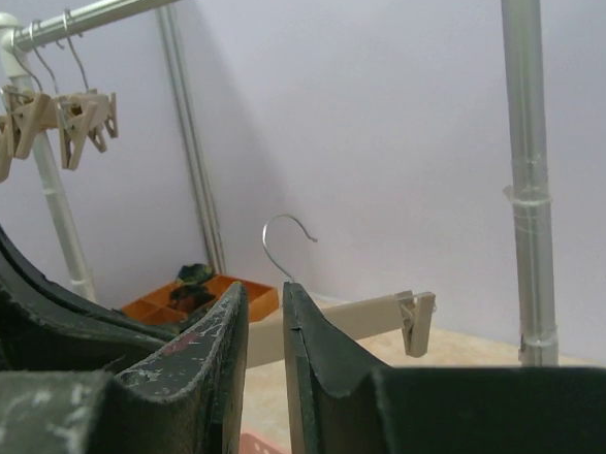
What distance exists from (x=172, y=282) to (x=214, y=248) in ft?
0.437

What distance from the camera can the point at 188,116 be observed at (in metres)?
1.012

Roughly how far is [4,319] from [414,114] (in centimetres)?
67.0

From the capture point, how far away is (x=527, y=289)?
31.0 cm

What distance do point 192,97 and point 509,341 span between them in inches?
31.85

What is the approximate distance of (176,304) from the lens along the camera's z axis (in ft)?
2.968

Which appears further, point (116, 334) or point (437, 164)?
point (437, 164)

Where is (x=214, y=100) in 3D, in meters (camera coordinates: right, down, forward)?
(-0.197, -0.279, 0.977)

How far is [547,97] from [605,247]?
0.715ft

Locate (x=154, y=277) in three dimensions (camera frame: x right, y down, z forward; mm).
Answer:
(-341, 114, 1003)

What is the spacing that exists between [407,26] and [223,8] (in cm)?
39.6

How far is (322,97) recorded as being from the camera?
0.813 m

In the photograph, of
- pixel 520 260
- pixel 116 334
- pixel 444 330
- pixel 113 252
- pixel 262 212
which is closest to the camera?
pixel 116 334

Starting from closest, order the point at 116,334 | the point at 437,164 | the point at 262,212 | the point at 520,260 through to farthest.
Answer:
the point at 116,334, the point at 520,260, the point at 437,164, the point at 262,212

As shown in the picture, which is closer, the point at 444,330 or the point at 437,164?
the point at 437,164

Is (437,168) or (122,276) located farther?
(122,276)

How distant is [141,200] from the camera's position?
959mm

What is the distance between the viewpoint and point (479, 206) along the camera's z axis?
0.707m

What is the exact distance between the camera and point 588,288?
2.138ft

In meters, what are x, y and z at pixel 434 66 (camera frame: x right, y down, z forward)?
(0.196, -0.242, 0.682)

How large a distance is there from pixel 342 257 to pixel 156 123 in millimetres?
500

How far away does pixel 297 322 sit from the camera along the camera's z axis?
0.106m

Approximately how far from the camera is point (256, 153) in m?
0.952
